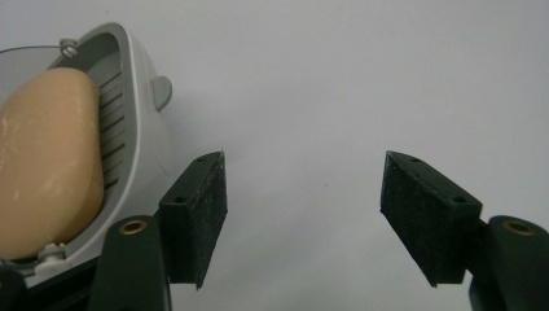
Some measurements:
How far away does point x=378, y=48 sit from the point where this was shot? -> About 23.8 centimetres
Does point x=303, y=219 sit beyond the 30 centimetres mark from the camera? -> No
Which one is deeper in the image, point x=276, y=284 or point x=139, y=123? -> Point x=276, y=284
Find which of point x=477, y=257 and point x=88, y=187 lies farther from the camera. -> Point x=88, y=187
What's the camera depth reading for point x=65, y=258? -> About 8.1 centimetres
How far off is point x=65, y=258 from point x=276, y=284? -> About 9.2 centimetres
